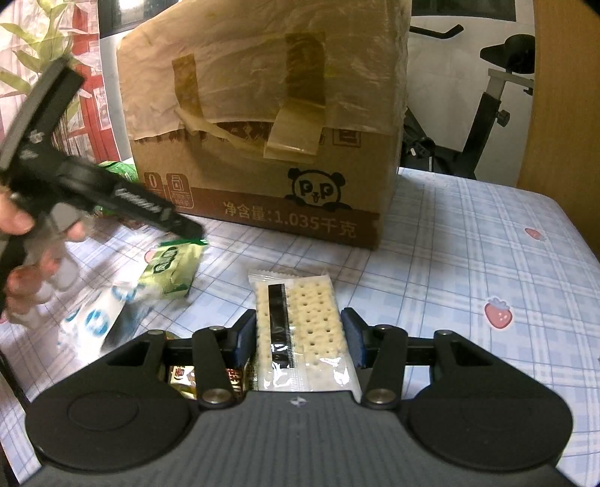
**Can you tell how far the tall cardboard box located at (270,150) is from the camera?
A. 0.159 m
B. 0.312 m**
A

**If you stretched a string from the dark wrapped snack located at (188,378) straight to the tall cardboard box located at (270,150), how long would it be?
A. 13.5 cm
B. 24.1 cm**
A

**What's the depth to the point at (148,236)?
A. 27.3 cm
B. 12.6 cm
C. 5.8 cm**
A

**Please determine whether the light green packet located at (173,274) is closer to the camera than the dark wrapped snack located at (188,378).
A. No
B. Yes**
A

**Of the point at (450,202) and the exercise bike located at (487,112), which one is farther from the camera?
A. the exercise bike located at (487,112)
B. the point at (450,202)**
A

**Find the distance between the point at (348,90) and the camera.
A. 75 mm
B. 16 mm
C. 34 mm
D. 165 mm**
D

